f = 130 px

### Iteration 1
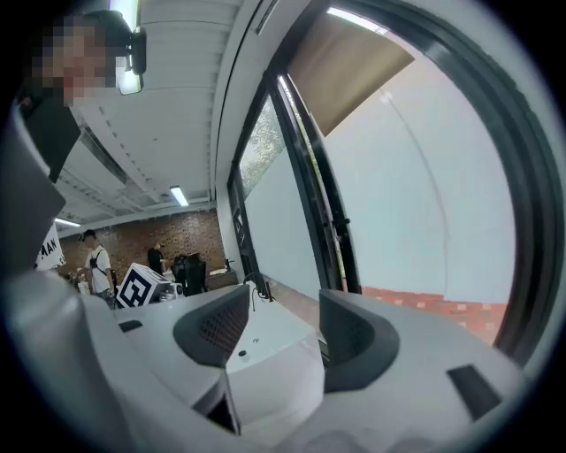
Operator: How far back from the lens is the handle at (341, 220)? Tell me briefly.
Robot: Somewhere near 0.61 m.
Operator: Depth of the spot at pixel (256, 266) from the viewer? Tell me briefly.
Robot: Roughly 1.99 m.
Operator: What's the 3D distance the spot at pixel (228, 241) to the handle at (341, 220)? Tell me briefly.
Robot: Around 2.65 m.
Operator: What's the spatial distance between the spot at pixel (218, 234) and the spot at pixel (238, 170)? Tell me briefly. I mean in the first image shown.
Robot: About 2.33 m apart.
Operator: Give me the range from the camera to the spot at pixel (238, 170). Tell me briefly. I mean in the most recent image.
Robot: About 2.04 m.

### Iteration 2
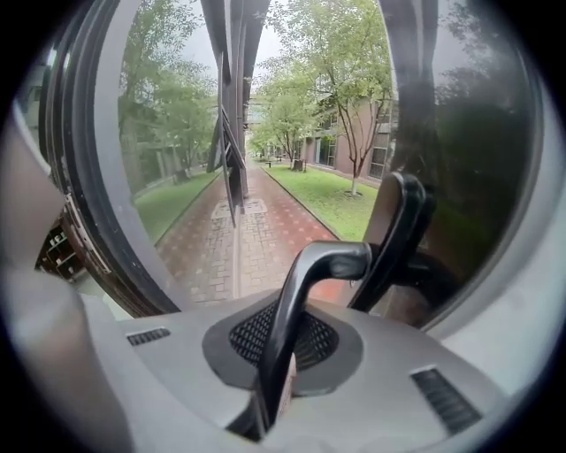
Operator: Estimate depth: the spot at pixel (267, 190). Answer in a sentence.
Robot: Its depth is about 4.41 m.
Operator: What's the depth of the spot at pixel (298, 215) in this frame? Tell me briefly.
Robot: Estimated at 2.78 m.
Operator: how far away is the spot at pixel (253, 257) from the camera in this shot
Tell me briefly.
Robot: 1.72 m from the camera.
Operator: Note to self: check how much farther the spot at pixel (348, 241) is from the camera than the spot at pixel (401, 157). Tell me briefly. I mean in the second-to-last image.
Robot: About 0.27 m.
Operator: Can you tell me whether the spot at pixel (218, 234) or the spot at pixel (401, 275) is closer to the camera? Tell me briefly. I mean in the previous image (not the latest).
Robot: Looks like the spot at pixel (401, 275).
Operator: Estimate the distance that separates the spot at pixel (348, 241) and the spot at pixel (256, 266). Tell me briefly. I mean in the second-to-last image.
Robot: Around 1.67 m.
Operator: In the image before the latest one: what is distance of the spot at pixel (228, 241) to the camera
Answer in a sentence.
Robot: The spot at pixel (228, 241) sits about 2.76 m away.
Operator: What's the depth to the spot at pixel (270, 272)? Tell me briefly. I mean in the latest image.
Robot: Somewhere near 1.50 m.
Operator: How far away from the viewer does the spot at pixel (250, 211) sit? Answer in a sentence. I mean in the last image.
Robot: The depth is 3.00 m.
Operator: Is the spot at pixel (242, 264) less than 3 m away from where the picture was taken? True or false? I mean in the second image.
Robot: true
